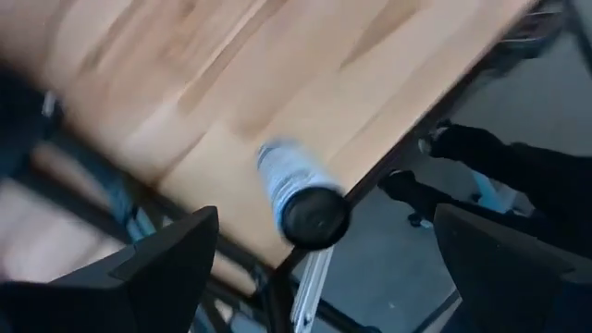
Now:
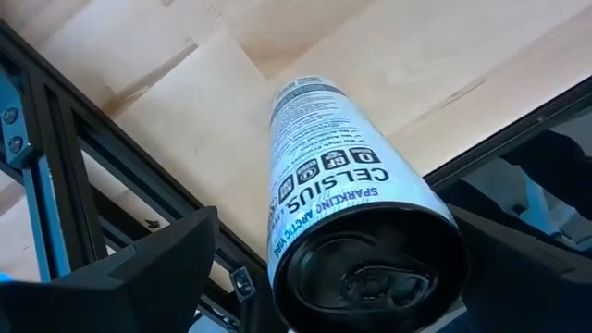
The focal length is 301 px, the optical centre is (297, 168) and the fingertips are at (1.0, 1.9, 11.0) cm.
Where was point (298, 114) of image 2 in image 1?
[272, 161]
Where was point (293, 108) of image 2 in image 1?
[269, 159]
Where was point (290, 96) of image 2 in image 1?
[265, 153]
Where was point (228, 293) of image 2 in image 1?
[252, 295]
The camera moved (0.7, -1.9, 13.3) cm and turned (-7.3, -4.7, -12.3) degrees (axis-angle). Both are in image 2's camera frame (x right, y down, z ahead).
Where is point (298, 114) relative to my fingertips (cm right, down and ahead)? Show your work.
In image 1: (272, 161)
Lens distortion: small
With the camera's turn undone = (272, 161) rotated by (7.3, 4.7, 12.3) degrees = (303, 120)
Parallax in y = 120 - 114 = 6 px, too small to triangulate
Depth by eye ≈ 13.7 cm
Right of the camera = (x - centre x) * depth / focal length = (298 - 297) * 13.7 / 301 = 0.0 cm
Down from the camera = (y - centre y) * depth / focal length = (114 - 168) * 13.7 / 301 = -2.5 cm
Offset = (right, down, depth) - fingertips = (0.0, -2.5, 13.7) - (1.0, 1.9, 11.0) = (-1.0, -4.4, 2.7) cm
Would closing now pinch that exact spot? no
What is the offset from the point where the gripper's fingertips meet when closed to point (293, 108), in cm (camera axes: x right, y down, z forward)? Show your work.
In image 1: (269, 159)
Lens distortion: small
With the camera's turn undone = (269, 159) rotated by (7.3, 4.7, 12.3) degrees = (300, 117)
Parallax in y = 117 - 108 = 9 px, too small to triangulate
Depth by eye ≈ 14.7 cm
Right of the camera = (x - centre x) * depth / focal length = (293 - 297) * 14.7 / 301 = -0.2 cm
Down from the camera = (y - centre y) * depth / focal length = (108 - 168) * 14.7 / 301 = -2.9 cm
Offset = (right, down, depth) - fingertips = (-0.2, -2.9, 14.7) - (1.0, 1.9, 11.0) = (-1.2, -4.8, 3.7) cm
Would closing now pinch that exact spot? no
